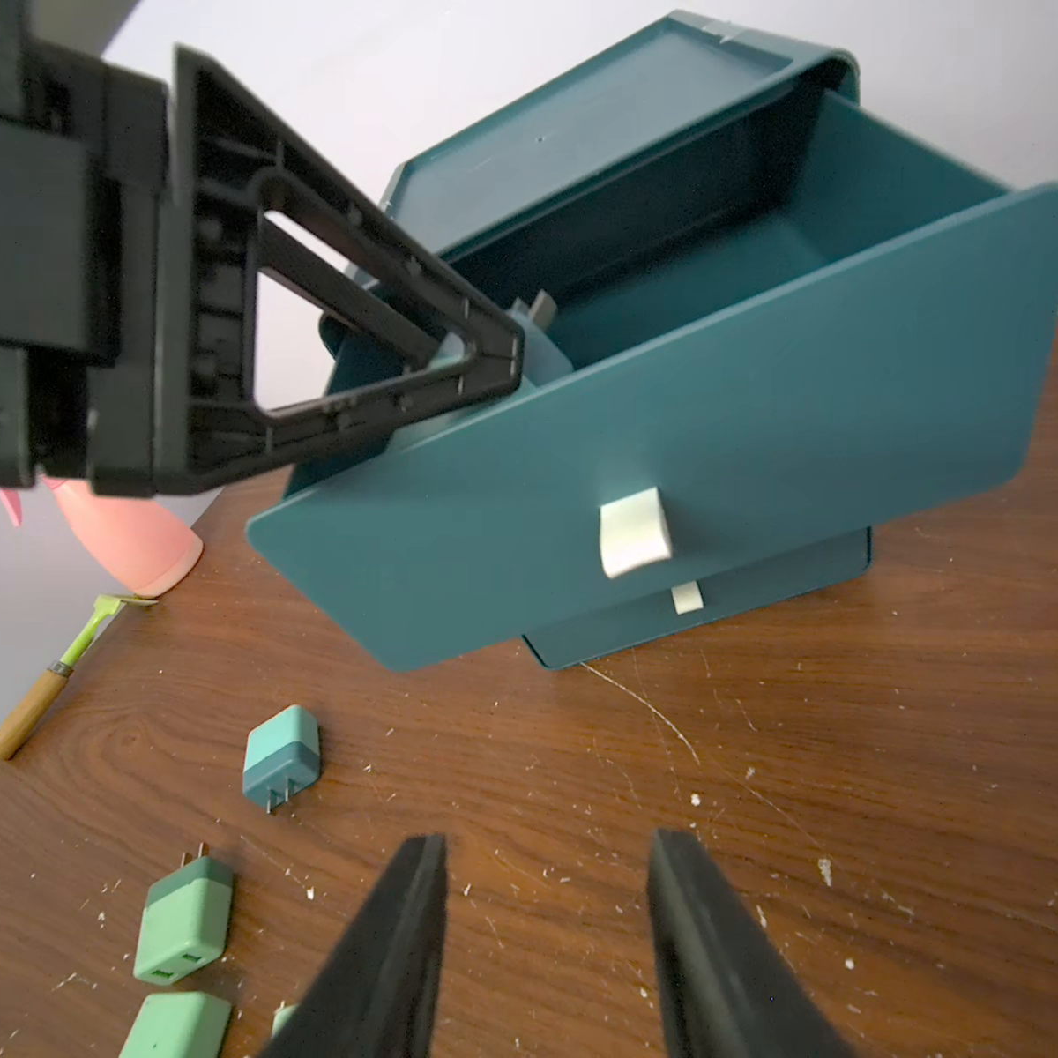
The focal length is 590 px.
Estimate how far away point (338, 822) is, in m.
0.357
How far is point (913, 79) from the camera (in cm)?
34.5
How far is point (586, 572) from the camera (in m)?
0.171
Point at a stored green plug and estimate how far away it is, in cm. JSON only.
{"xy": [186, 916], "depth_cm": 32.5}
